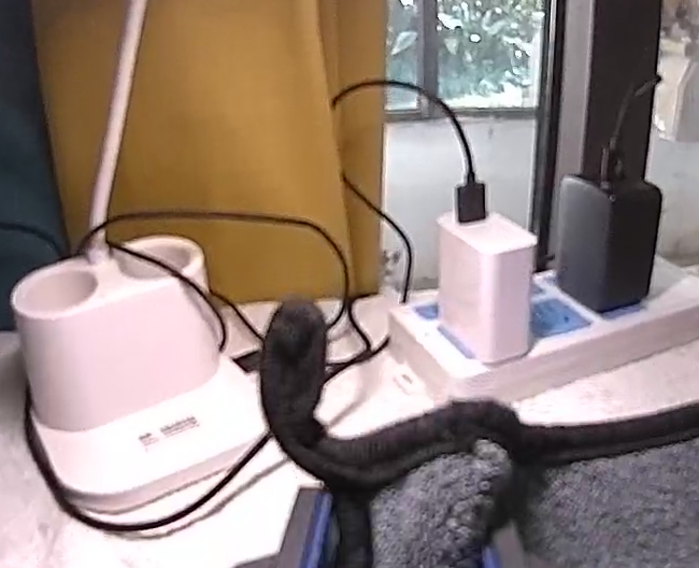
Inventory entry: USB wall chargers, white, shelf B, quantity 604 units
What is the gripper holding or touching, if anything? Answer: It seems to be holding a grey fuzzy fabric item with thick black edging.
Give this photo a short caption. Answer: Chargers and cables by a window
What is the Euclidean distance between the point at 142,383 and the spot at 329,101 (mm)? No need to be exact. Answer: 151 millimetres
What depth would a depth sensor at the camera report for the spot at 86,53 (mm)? No need to be exact. Answer: 267 millimetres
Please tell me the depth of the point at 142,383 as seen from the camera. (Unit: mm) No need to be exact. Answer: 282 millimetres
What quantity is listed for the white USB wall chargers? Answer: 604 units
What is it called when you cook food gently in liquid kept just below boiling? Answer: Simmering
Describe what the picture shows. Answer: A white lamp base with two round holders and a white power strip with two plugged-in adapters sit on a pale surface by a window, with black cables around them and a grey fabric item with black trim in front.
